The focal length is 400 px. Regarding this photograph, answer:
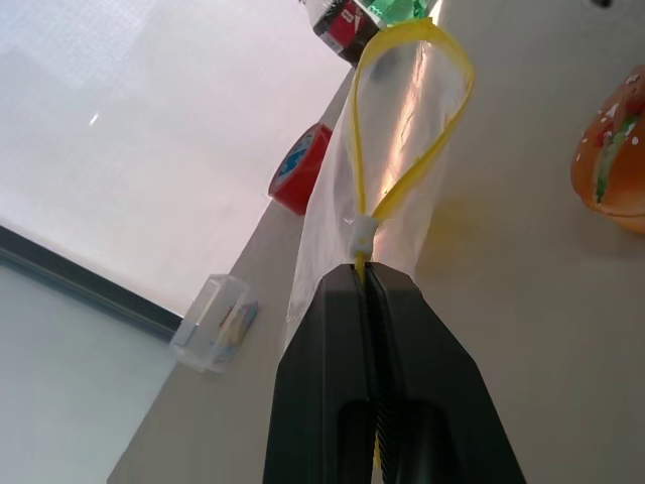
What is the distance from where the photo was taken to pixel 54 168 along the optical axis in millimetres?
799

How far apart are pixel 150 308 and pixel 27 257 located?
0.275 meters

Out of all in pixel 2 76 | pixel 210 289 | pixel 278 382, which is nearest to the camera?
pixel 278 382

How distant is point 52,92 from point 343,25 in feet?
2.014

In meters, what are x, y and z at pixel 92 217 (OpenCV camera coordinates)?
(-0.486, -0.063, 0.834)

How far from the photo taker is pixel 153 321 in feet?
2.845

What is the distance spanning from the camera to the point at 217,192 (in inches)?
35.16

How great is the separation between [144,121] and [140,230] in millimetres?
231

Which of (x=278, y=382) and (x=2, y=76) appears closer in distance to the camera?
(x=278, y=382)

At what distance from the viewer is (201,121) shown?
852 millimetres

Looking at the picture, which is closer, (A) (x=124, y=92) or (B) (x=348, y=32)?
(B) (x=348, y=32)

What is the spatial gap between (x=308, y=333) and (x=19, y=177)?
949 mm

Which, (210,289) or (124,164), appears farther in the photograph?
(124,164)

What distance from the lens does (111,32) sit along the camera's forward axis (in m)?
0.772

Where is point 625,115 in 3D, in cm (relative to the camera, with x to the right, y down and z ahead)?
(11.2, -4.9, 14.4)

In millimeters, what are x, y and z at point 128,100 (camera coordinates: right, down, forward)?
(-397, -302, 807)

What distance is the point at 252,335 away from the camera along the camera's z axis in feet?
1.465

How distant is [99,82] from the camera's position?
78.6cm

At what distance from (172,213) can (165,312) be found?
0.220m

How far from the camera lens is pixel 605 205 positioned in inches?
5.69

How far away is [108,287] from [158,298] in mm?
108

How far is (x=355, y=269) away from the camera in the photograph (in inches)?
3.71

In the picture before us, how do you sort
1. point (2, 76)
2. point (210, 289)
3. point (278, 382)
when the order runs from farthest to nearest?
point (2, 76)
point (210, 289)
point (278, 382)
